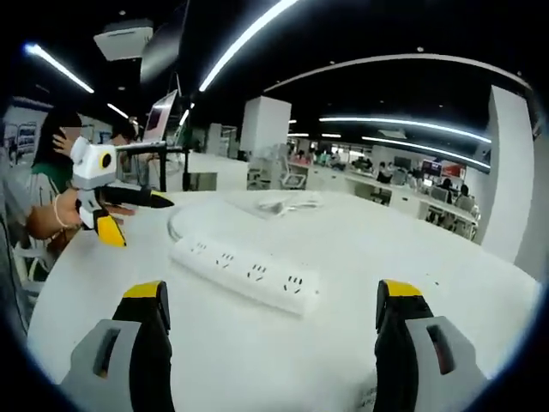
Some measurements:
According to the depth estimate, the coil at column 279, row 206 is 20.0 inches from the camera.
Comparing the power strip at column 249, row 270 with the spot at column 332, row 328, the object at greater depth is the power strip at column 249, row 270.
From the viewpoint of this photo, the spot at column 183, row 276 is 8.3 inches away.
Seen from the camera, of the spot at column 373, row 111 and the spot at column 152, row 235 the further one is the spot at column 373, row 111.
